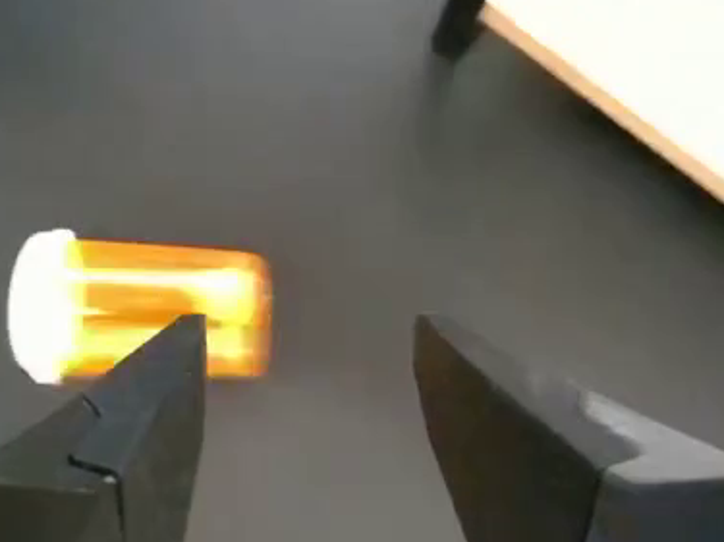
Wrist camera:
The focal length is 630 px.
How far does the camera sit from the surface at x=124, y=161, in centimeters?
roughly 21.7 centimeters
Depth estimate for the surface at x=421, y=130, please. I need it in centimeters.
roughly 22.1 centimeters
How far is it from the surface at x=587, y=274 over to the surface at x=271, y=186, in centimeters?
roughly 11.0 centimeters
how far is it the surface at x=556, y=139 to the surface at x=558, y=253
I need it in centimeters.
roughly 3.8 centimeters
how far away is the surface at x=605, y=336 from the surface at x=124, y=161
I need it in centimeters.
roughly 17.6 centimeters
Let me know the depth of the surface at x=556, y=139. I need it in centimeters.
roughly 22.2 centimeters
